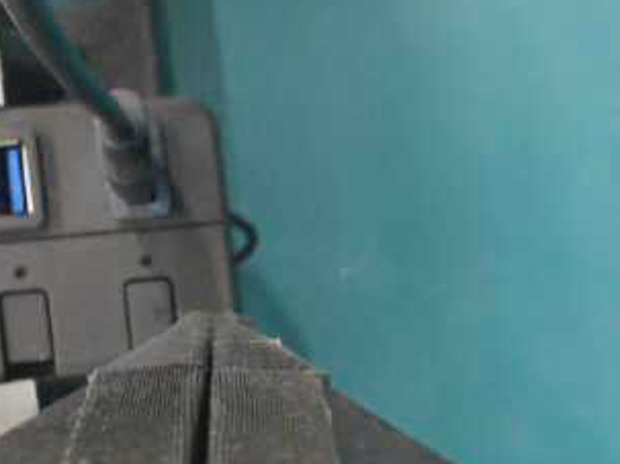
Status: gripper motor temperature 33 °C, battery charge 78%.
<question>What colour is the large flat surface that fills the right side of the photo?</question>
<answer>Teal</answer>
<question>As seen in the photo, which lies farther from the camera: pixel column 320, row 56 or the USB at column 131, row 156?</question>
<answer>pixel column 320, row 56</answer>
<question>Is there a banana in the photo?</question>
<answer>No</answer>
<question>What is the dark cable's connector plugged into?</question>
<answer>A port on the dark grey device</answer>
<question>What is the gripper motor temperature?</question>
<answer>The gripper motor temperature is 33 °C.</answer>
